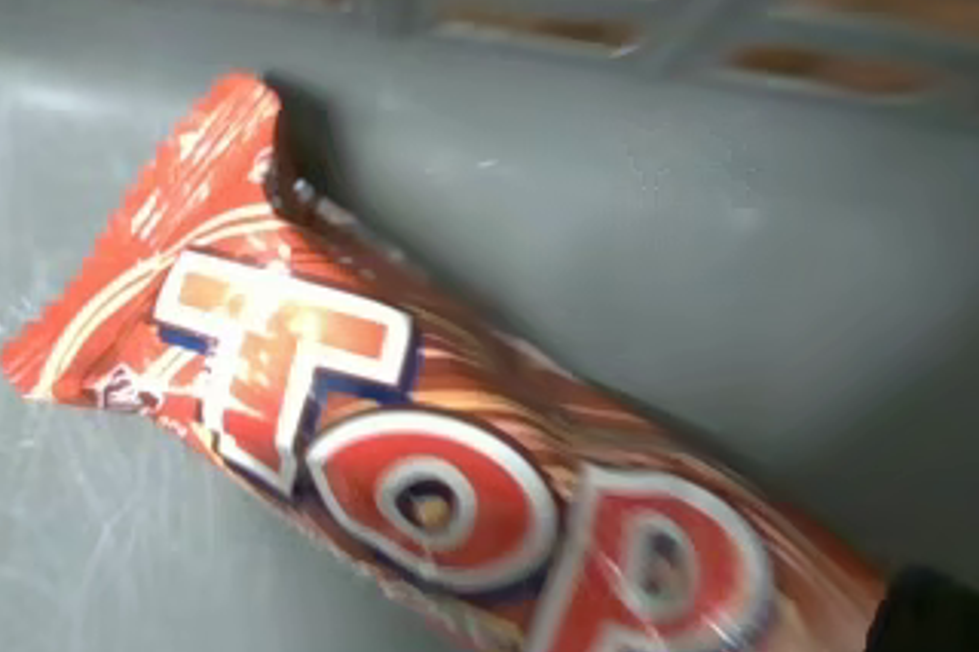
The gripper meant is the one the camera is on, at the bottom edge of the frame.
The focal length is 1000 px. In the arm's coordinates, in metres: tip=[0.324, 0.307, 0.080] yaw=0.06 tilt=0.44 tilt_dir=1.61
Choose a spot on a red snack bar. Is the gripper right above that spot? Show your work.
Red snack bar: at (439, 485)
Spot straight below the gripper: (372, 528)
Error right in the picture ≈ 0.008 m
Error up in the picture ≈ 0.007 m
Picture right, in the arm's axes = (cos(yaw), sin(yaw)) = (cos(0.06), sin(0.06)) = (0.998, 0.060)
Picture up, in the arm's axes = (-sin(yaw), cos(yaw)) = (-0.060, 0.998)
Move = error right · picture right + error up · picture up = 0.008 · (0.998, 0.060) + 0.007 · (-0.060, 0.998) = (0.008, 0.007) m
New position = tip + move = (0.324, 0.307) + (0.008, 0.007) = (0.332, 0.314) m
Distance to move = √(0.008² + 0.007²) = 0.011 m
Lined up (within 0.02 m)? 0.011 < 0.02, so yes
